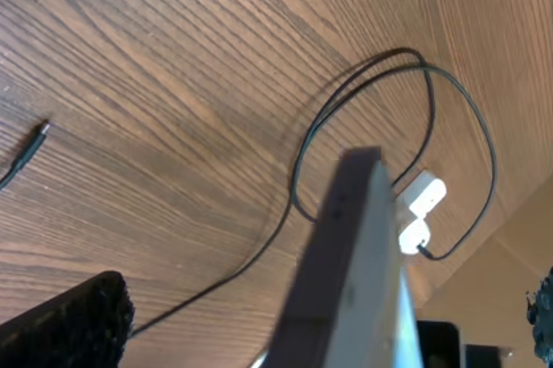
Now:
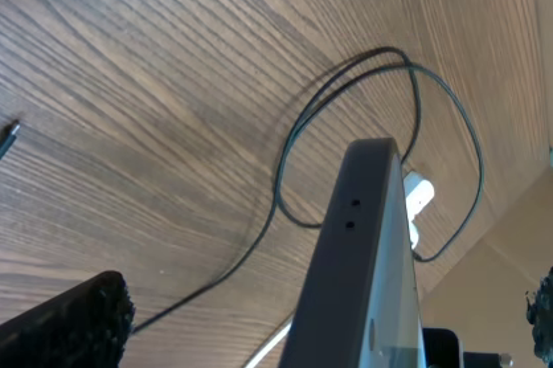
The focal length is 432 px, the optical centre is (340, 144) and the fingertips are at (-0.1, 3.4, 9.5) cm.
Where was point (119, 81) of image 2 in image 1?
[144, 82]
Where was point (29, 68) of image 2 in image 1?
[59, 70]
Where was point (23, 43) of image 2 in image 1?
[54, 45]
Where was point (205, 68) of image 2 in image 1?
[226, 69]
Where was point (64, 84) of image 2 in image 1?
[91, 85]
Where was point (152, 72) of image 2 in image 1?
[176, 73]
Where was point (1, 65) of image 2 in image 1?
[34, 67]
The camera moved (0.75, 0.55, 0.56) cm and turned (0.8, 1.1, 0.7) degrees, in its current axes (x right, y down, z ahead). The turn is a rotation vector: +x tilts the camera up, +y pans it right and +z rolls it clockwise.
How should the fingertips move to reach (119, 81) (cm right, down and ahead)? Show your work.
In image 1: (144, 82)
Lens distortion: small
Corrected for the turn = (144, 82) rotated by (-0.8, -1.1, -0.7) degrees = (134, 90)
Parallax in x = 134 - 119 = 15 px
Pixels from centre = 134 - 340 = -206 px
Depth = (focal length * move right - pixels from centre * move ahead) / parallax = (432 * 0.75 - (-206) * 0.56) / 15 = (324 - (-115.36)) / 15 = 439.36 / 15 = 29.3 cm
Right of the camera = (x - centre x) * depth / focal length = (119 - 340) * 29.3 / 432 = -15.0 cm
Down from the camera = (y - centre y) * depth / focal length = (81 - 144) * 29.3 / 432 = -4.3 cm
Offset = (right, down, depth) - fingertips = (-15.0, -4.3, 29.3) - (-0.1, 3.4, 9.5) = (-14.9, -7.7, 19.8) cm
Is that point where the fingertips would close? no
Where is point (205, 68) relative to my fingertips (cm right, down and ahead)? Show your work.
In image 1: (226, 69)
Lens distortion: small, but there's too little parallax to triangulate reliably
Depth by eye ≈ 32.3 cm
Right of the camera = (x - centre x) * depth / focal length = (205 - 340) * 32.3 / 432 = -10.1 cm
Down from the camera = (y - centre y) * depth / focal length = (68 - 144) * 32.3 / 432 = -5.7 cm
Offset = (right, down, depth) - fingertips = (-10.1, -5.7, 32.3) - (-0.1, 3.4, 9.5) = (-10.0, -9.1, 22.8) cm
Is that point where the fingertips would close? no
